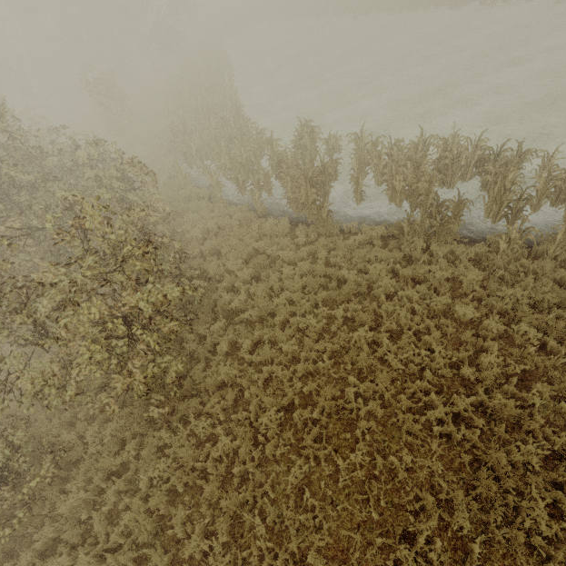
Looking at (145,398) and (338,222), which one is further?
(338,222)

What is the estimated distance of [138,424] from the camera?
7.24 metres

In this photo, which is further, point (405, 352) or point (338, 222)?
point (338, 222)

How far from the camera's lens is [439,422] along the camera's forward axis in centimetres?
613

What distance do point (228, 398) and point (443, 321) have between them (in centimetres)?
571

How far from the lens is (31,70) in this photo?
983 inches

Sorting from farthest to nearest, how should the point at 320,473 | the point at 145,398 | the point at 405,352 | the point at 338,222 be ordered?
the point at 338,222
the point at 405,352
the point at 145,398
the point at 320,473

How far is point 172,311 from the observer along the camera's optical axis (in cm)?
684

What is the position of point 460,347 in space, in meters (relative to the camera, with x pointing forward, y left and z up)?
(6.92, -4.24, -1.54)

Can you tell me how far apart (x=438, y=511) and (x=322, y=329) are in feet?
14.4

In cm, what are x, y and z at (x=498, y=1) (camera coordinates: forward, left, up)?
(2206, -1647, 2154)

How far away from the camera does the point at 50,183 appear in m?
8.85

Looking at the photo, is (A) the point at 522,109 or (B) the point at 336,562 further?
(A) the point at 522,109

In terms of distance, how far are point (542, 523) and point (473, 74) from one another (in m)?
21.8

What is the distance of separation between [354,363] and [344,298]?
192cm

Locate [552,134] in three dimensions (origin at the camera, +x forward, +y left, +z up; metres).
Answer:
(12.07, -11.30, 6.20)

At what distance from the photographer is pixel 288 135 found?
17.4 meters

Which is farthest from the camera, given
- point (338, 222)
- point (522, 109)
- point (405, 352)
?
point (522, 109)

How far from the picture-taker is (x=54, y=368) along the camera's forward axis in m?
5.25

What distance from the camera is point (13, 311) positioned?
5.54 meters

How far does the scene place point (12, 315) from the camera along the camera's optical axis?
5.37 m
